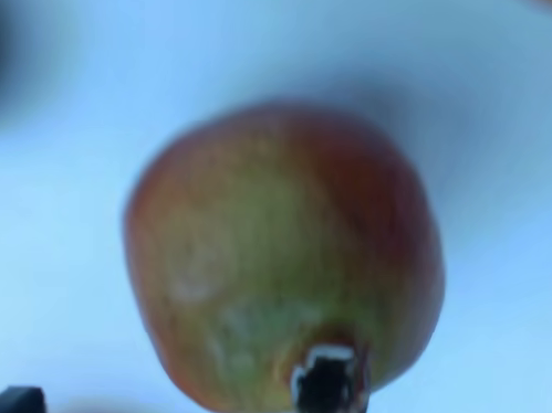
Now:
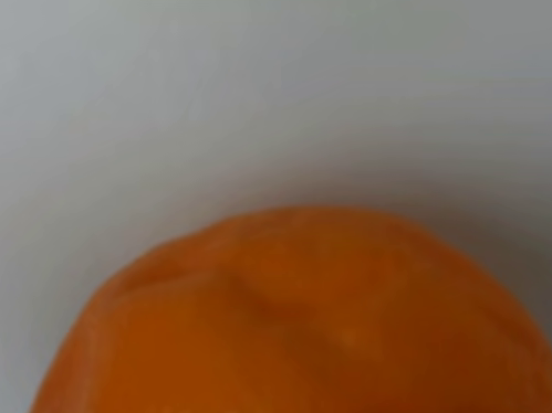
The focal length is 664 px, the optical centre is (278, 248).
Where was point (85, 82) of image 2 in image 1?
out of view
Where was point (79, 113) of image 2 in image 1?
out of view
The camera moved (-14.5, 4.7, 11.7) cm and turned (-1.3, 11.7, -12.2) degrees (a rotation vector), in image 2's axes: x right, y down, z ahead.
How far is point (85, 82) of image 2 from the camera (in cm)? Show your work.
Match in image 1: out of view, so can't triangulate
Depth ~ 10.4 cm
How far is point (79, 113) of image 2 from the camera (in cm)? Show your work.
Match in image 1: out of view, so can't triangulate
Depth ~ 10.5 cm
